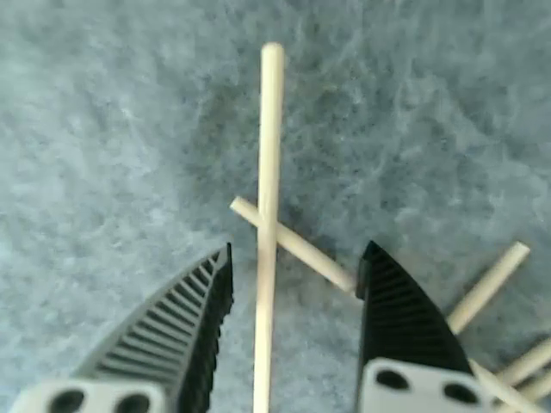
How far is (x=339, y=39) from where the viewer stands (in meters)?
0.12

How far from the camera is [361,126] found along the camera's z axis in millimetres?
128

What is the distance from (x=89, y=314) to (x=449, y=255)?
13.5cm

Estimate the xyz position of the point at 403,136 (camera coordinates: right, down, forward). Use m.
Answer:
(0.044, -0.022, 0.129)

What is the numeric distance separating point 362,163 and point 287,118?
0.096ft

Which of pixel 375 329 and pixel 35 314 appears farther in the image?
pixel 35 314

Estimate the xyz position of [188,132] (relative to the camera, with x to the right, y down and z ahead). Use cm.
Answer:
(-2.6, -2.3, 12.7)

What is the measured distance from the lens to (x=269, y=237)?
0.424 feet

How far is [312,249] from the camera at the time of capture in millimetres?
132

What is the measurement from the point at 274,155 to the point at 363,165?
0.105ft

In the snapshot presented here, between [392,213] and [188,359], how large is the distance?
8.6 centimetres

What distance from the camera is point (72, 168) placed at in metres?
0.13

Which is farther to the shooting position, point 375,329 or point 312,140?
point 312,140

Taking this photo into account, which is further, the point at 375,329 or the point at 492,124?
the point at 492,124

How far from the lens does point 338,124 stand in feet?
0.42

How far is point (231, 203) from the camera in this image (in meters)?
0.13

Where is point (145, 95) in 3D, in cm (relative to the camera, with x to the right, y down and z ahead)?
(-3.8, -3.4, 12.2)

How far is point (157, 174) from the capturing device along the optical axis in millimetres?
130

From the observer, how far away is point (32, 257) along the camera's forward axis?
5.48 inches

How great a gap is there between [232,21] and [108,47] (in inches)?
1.48
